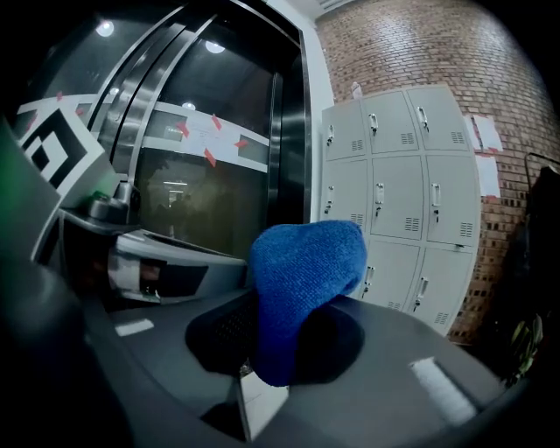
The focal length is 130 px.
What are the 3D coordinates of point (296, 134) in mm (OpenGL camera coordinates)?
(102, 579, -772)

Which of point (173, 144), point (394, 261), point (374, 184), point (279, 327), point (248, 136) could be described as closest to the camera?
point (279, 327)

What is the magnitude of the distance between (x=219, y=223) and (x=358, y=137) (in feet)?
3.09

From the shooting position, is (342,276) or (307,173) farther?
(307,173)

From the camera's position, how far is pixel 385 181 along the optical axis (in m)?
0.56

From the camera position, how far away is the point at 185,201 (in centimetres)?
52.9

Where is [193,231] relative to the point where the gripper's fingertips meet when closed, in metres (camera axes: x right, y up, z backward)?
(-0.409, 0.009, -0.461)

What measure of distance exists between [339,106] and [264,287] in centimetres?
115.1

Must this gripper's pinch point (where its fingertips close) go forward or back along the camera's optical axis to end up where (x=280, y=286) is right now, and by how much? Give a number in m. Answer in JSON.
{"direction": "back", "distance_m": 0.041}

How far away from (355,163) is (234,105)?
0.81 metres

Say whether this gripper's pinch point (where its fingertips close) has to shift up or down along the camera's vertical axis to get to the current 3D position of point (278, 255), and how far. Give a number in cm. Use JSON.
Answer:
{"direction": "up", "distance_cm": 3.3}

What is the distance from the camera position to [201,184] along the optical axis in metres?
0.58

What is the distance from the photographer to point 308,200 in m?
0.77

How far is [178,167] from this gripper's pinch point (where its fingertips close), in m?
0.67

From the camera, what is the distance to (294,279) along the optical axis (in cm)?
6.6

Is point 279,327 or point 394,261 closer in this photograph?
point 279,327

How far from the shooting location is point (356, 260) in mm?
69

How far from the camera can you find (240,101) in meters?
0.64

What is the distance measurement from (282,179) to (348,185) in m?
0.43

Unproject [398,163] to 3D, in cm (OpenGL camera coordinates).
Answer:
(59.6, 29.9, -50.3)

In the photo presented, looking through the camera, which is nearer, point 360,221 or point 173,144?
point 173,144

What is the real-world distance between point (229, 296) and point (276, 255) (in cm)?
4.2

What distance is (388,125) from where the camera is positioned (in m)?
0.51

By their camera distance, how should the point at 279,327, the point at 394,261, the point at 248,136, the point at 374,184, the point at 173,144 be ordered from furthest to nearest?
the point at 248,136 > the point at 374,184 > the point at 394,261 > the point at 173,144 > the point at 279,327

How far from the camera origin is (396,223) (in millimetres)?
528

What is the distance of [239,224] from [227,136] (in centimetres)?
50.2

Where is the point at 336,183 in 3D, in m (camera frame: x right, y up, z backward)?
(0.349, 0.244, -0.774)
